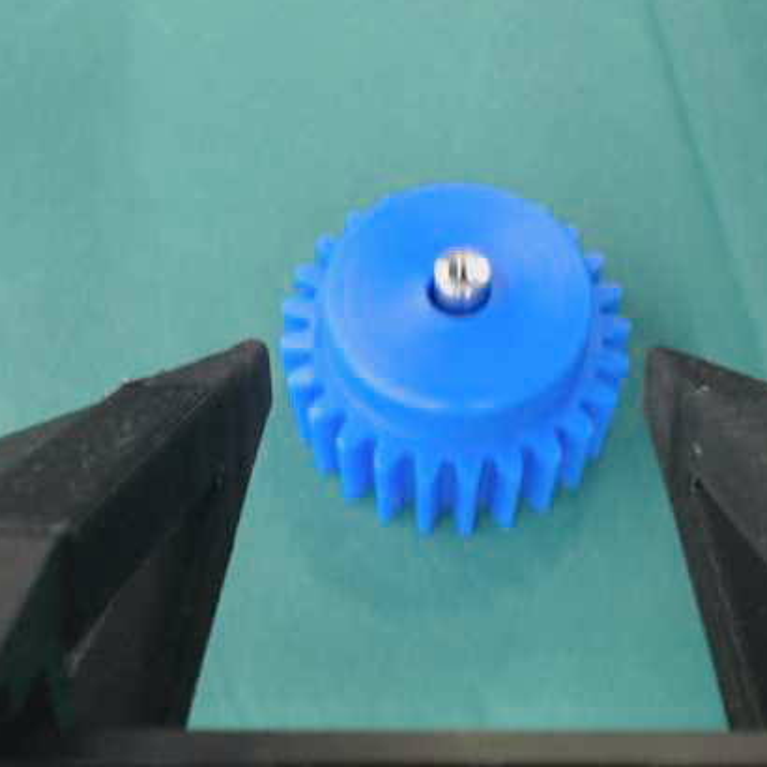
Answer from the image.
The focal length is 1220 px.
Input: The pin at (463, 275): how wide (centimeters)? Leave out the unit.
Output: 1.2
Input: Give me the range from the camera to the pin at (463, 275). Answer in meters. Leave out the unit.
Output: 0.258
